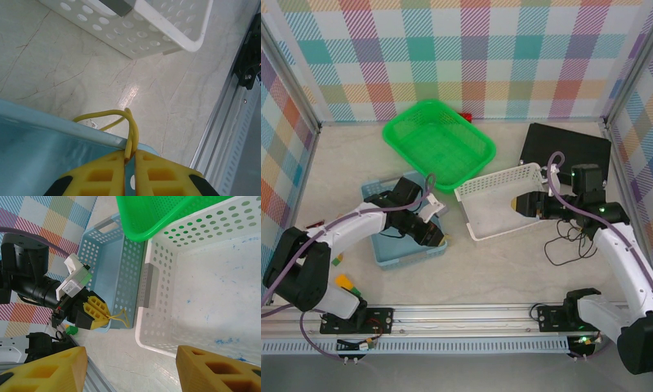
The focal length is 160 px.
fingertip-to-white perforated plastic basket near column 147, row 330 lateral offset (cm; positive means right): 3.0
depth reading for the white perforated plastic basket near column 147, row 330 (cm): 27.3
